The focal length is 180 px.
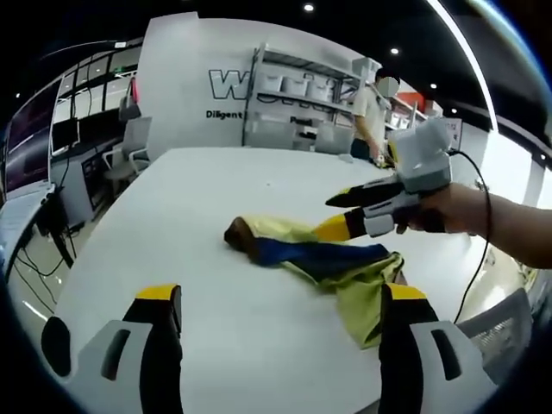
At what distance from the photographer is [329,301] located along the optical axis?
0.234 metres

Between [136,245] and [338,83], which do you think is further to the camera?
[338,83]

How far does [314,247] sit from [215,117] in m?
2.616

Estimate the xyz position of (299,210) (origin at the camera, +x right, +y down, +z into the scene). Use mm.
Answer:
(48, 10, 459)

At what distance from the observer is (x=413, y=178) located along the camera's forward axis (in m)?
0.148

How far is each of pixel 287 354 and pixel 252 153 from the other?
3.075 ft

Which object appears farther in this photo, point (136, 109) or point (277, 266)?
point (136, 109)

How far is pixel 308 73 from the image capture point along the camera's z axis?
7.761 feet

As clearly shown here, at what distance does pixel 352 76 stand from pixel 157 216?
9.421 feet

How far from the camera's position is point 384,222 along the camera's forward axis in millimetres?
175

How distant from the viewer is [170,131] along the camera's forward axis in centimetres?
211.4

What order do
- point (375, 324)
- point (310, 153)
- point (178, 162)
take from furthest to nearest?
point (310, 153) > point (178, 162) > point (375, 324)

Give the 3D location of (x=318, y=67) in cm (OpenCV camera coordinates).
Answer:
(54.9, -200.4, 204.2)

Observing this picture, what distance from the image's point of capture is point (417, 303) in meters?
0.066

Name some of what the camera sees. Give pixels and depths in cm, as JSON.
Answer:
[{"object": "standing person", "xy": [373, 116], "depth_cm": 126.5}]

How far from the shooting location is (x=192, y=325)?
0.171m

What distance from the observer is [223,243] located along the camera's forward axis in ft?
1.038

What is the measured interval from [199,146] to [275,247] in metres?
2.600
